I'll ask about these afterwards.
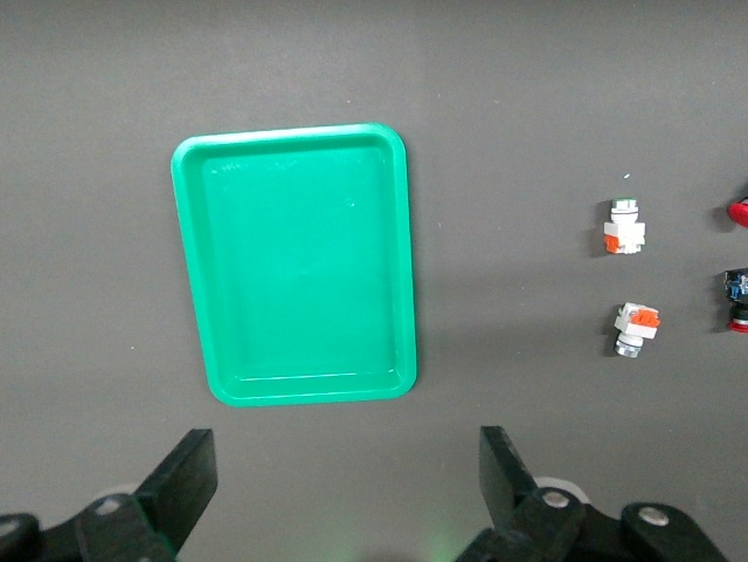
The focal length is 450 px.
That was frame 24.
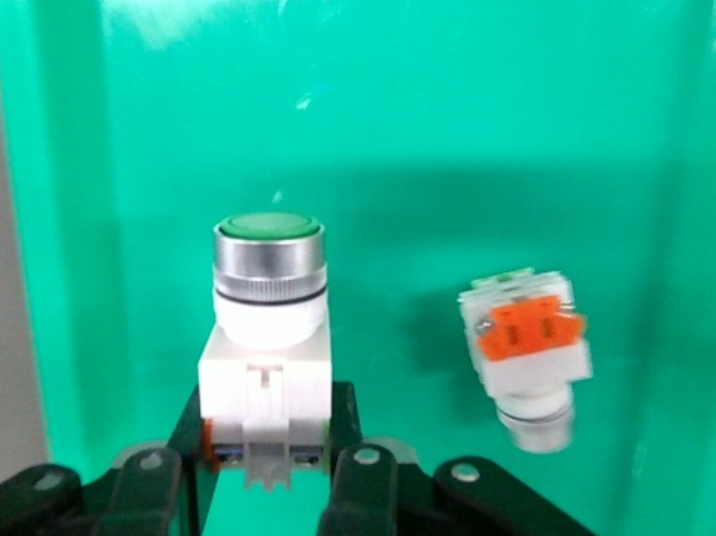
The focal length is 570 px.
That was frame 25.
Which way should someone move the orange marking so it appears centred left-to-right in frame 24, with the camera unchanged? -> left
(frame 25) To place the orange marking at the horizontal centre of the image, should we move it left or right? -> left
